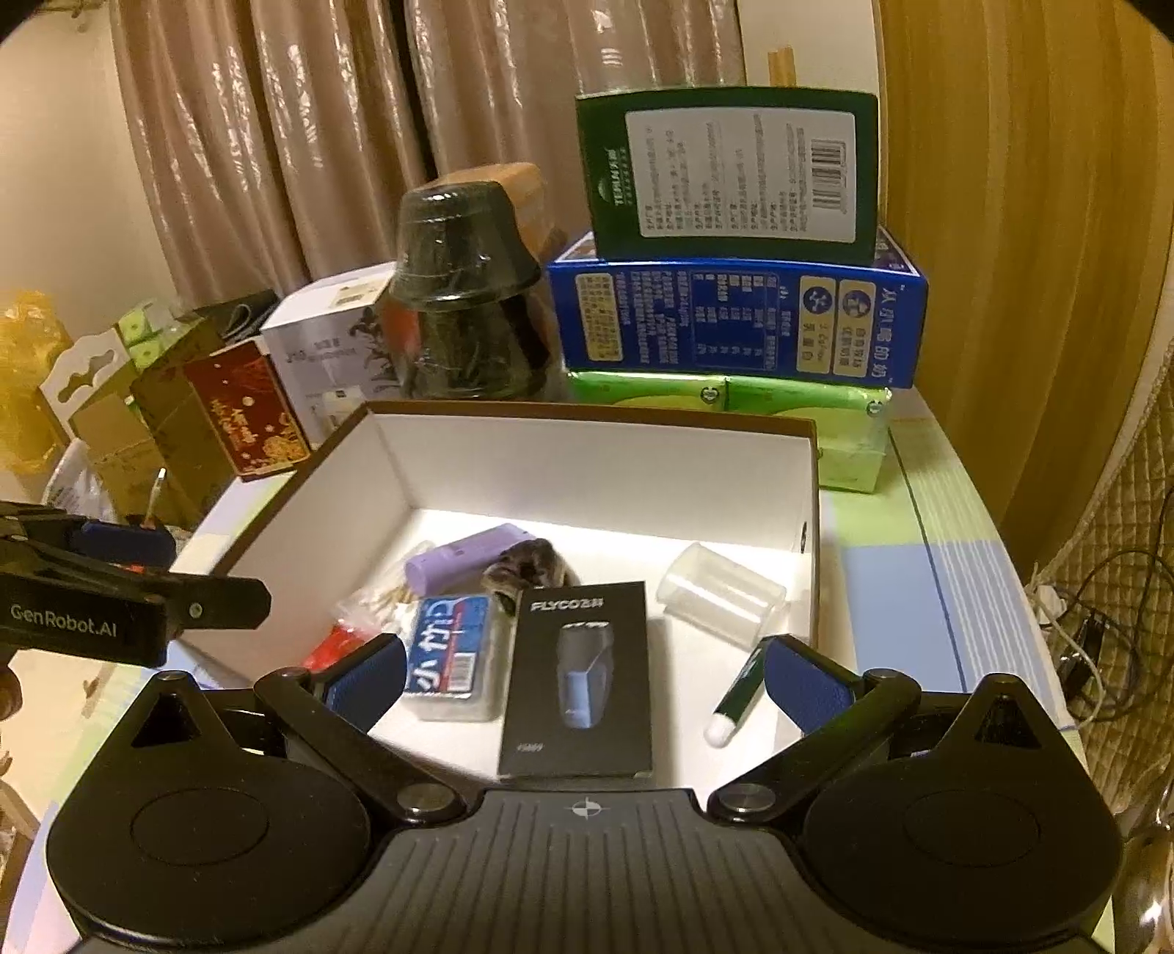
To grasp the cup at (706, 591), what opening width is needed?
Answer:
4.9 cm
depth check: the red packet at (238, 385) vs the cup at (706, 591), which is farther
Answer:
the red packet
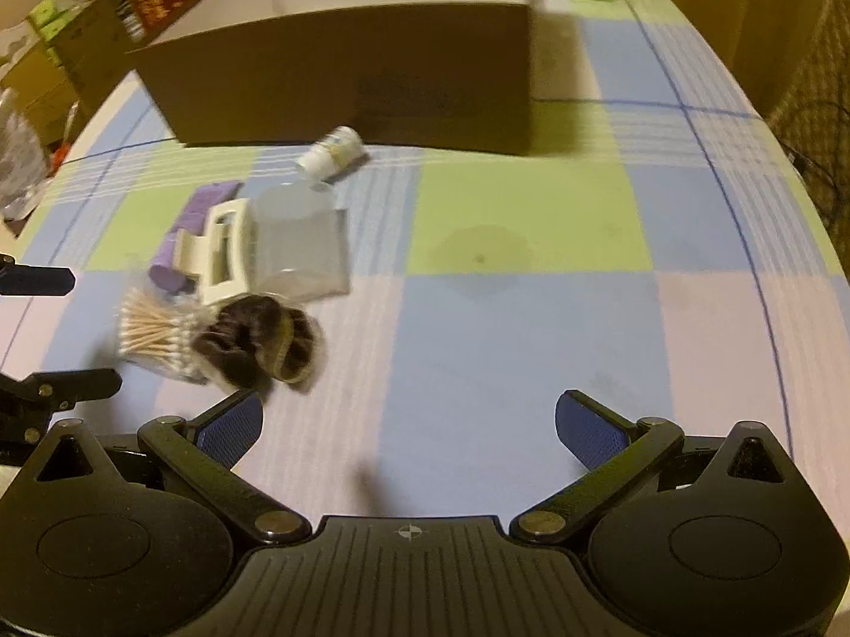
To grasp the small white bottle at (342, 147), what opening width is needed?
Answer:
2.7 cm
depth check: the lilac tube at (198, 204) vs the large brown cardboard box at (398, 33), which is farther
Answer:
the lilac tube
